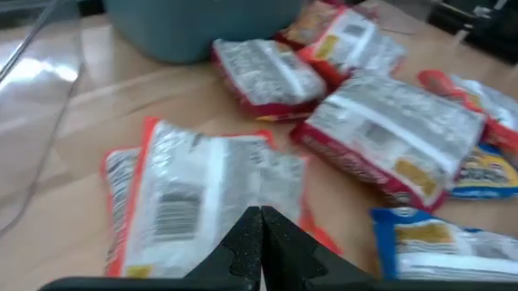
Suppose the blue-edged packet seen at column 488, row 175 stays put and the barcode seen at column 353, row 30 is blown toward it. Would the barcode seen at column 353, row 30 drift to the right in the photo? Return JSON.

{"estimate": "yes"}

Held up as a printed transparency and seen from its reverse side, which side of the barcode seen at column 353, row 30 would the blue-edged packet seen at column 488, row 175 be on, left or right? Return JSON.

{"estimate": "left"}

Cutting away the image from the bottom up, is the red-edged packet seen at column 277, row 86 gone before the blue-edged packet seen at column 488, row 175? Return JSON.

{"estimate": "no"}

